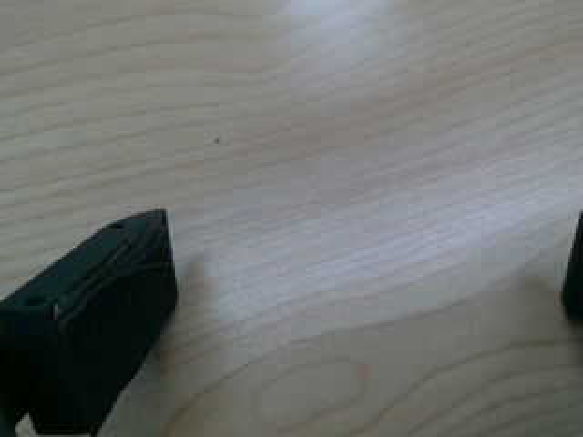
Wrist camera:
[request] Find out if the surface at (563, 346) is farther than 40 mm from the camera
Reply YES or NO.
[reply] YES
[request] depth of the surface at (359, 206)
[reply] About 105 mm
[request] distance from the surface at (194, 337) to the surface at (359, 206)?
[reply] About 52 mm
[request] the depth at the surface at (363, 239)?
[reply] About 101 mm
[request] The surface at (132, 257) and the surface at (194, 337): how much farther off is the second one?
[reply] About 21 mm
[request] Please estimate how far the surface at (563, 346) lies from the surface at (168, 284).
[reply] About 90 mm
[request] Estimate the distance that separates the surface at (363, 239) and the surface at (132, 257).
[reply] About 54 mm
